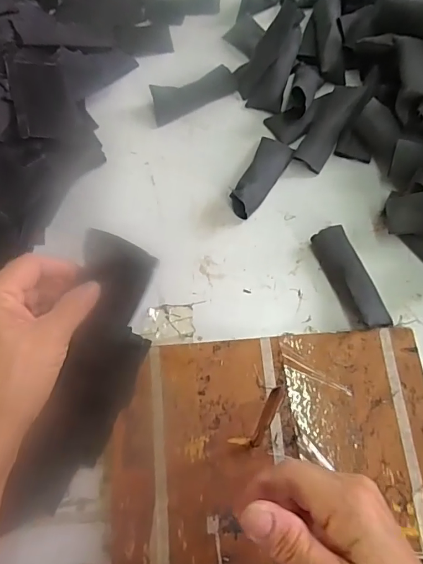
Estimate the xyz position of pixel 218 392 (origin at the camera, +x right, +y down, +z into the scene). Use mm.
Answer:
(7, 97, 373)

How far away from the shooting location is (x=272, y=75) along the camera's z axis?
1.632ft

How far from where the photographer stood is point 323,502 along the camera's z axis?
0.208 m

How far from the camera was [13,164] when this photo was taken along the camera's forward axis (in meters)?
0.419

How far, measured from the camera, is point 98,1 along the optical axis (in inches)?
22.57

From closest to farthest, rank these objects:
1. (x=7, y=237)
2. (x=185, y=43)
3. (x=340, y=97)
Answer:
(x=7, y=237) < (x=340, y=97) < (x=185, y=43)

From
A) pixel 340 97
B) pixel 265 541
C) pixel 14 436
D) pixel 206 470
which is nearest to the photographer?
pixel 265 541

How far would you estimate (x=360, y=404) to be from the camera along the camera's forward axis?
0.365 meters

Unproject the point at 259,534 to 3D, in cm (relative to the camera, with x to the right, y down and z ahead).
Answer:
(2.3, 12.0, 20.1)

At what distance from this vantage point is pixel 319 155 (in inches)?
18.30

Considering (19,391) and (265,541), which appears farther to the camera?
(19,391)

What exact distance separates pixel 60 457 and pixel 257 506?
0.726ft

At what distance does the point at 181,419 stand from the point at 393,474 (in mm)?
177

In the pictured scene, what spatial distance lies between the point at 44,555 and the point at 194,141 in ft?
1.411

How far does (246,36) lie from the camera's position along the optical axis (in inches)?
22.05

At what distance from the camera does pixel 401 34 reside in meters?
0.462

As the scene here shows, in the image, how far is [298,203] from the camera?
0.460 metres

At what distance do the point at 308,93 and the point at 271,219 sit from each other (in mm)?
149

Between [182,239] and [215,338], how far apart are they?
0.113 metres

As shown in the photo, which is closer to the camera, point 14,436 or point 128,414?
point 14,436

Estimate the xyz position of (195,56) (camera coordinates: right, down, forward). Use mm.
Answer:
(-21, -293, 551)

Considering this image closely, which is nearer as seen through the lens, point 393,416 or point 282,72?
point 393,416

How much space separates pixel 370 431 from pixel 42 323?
27.5cm
